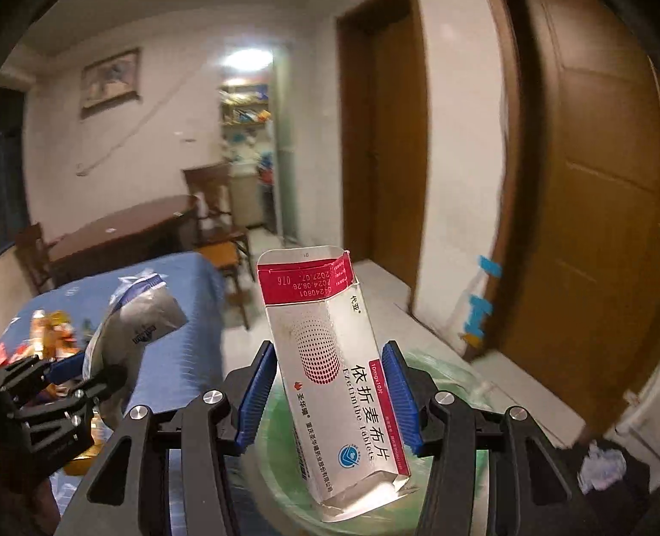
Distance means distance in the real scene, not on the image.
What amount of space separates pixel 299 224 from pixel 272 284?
2619 mm

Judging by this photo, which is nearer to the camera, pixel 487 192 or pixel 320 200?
pixel 487 192

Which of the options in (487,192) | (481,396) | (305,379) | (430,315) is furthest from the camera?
(430,315)

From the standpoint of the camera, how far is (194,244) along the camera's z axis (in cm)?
199.7

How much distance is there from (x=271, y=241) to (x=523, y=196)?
251.8cm

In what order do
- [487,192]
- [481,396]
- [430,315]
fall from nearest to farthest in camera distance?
[481,396]
[487,192]
[430,315]

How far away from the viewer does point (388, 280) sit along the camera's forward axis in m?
2.091

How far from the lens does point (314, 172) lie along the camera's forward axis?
97.39 inches

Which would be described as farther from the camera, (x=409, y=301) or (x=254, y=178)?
(x=254, y=178)

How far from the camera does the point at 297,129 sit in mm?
2274

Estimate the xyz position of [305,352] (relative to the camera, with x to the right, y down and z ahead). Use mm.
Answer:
(-10, 34, 102)

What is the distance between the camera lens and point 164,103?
1594 millimetres

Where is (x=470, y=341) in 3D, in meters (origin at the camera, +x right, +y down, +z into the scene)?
(0.727, 0.370, 1.179)

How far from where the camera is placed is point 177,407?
0.230 meters

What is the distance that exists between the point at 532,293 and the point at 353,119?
5.710 feet

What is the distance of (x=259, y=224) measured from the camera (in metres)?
3.337

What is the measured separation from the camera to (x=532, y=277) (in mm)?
1009

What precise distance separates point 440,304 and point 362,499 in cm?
144.9

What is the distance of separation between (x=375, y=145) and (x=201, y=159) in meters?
1.492

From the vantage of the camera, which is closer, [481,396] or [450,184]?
[481,396]

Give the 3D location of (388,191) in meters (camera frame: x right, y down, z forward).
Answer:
(0.456, -0.608, 1.976)

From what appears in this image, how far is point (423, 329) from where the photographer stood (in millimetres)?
1528

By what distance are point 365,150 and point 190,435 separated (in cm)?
220.5
